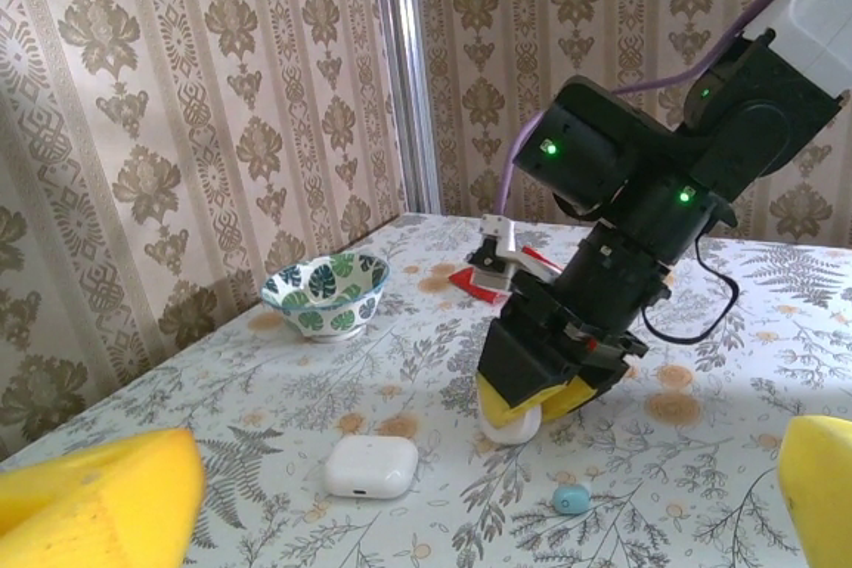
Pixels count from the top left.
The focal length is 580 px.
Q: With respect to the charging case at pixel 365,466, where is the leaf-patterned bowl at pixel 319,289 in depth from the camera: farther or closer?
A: farther
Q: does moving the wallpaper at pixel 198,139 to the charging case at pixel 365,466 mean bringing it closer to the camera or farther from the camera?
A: closer
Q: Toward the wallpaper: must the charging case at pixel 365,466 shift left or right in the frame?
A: left
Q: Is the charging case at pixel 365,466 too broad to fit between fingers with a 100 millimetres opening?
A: no
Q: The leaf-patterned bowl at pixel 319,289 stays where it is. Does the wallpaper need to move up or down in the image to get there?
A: down
